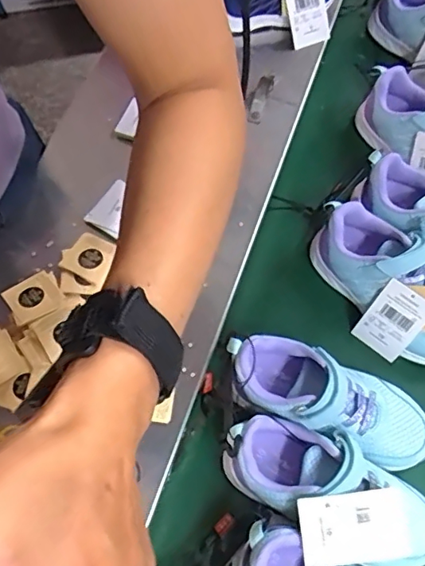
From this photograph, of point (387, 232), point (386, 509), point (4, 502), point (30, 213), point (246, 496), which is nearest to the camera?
point (4, 502)

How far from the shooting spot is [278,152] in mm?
586

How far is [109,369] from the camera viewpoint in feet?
0.73

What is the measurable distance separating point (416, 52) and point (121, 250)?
53.7cm

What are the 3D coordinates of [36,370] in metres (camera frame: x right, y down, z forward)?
(-0.152, 0.076, 0.464)

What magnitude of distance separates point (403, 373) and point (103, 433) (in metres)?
0.37

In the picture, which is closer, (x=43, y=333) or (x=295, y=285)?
(x=43, y=333)

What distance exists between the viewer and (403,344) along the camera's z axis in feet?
1.60

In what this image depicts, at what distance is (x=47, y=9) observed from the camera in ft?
5.34

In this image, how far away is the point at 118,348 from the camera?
0.23 meters

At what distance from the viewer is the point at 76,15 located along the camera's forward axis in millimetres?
1603

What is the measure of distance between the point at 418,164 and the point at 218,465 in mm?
368

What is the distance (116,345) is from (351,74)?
0.56 metres

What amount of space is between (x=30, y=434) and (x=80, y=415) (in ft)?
0.07

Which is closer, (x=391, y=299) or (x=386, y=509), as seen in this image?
(x=386, y=509)

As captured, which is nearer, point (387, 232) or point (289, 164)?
point (387, 232)

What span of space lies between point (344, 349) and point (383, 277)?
0.08m

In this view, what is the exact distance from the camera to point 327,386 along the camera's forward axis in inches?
16.22

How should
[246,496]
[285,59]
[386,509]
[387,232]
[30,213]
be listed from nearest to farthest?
[386,509] < [246,496] < [387,232] < [30,213] < [285,59]

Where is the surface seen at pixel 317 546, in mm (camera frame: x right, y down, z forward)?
(78, 195, 378)

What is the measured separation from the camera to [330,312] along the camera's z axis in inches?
20.79

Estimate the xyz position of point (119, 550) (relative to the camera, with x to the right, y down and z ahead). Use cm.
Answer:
(-3.4, 9.7, 19.0)

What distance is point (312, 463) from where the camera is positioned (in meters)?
0.41
